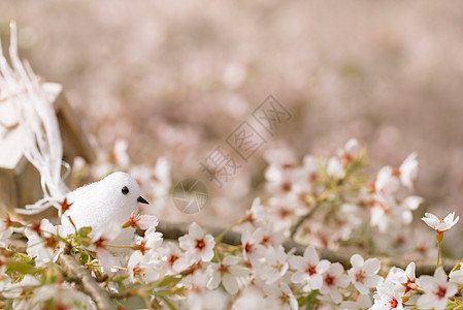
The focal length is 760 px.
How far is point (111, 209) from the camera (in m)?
0.661
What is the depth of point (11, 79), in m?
0.824
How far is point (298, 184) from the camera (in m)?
0.881
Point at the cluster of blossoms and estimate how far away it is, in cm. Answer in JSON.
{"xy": [339, 198], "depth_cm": 86.1}
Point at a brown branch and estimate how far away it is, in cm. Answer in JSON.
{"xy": [300, 249], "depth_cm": 76.7}
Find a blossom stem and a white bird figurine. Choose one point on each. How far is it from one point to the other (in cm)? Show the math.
Blossom stem: pixel (438, 245), depth ~ 62.0 cm
White bird figurine: pixel (104, 206), depth ~ 66.1 cm
Gap in the image plane ~ 28.2 cm
Depth gap = 66.1 - 62.0 = 4.1 cm
Straight-line distance = sqrt(gap in the image plane**2 + depth gap**2) = sqrt(28.2**2 + 4.1**2) = 28.5 cm
